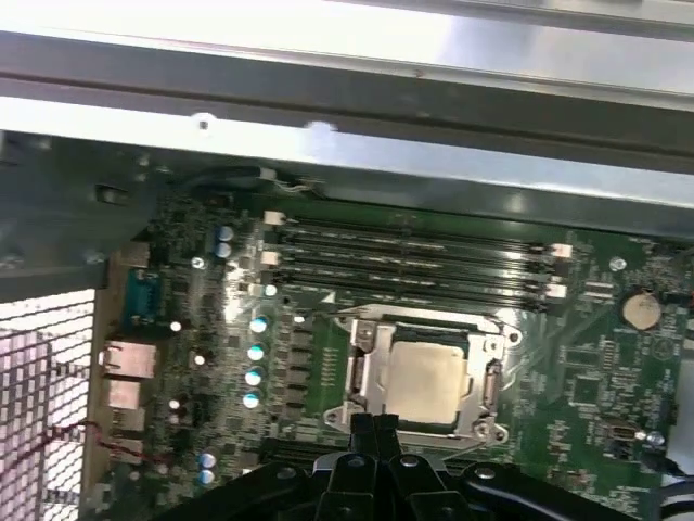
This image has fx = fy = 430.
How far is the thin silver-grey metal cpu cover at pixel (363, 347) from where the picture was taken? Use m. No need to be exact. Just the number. 0.23
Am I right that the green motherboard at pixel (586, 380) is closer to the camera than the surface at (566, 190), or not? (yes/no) No.
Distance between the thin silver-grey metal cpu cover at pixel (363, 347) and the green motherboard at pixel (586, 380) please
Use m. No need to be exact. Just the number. 0.13
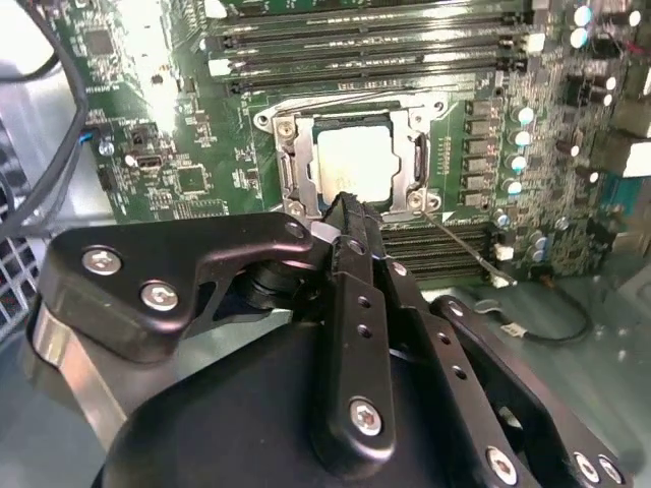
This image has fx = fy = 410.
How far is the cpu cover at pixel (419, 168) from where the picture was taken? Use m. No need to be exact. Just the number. 0.23
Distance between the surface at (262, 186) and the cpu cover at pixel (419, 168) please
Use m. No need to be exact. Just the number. 0.09
